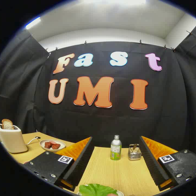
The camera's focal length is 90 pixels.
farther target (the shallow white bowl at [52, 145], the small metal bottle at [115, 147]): The shallow white bowl
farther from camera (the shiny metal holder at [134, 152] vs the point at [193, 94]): The point at [193, 94]
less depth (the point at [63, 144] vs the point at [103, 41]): The point at [63, 144]
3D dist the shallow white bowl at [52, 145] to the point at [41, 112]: 705mm
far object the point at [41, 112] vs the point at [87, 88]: The point at [41, 112]
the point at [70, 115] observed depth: 866mm
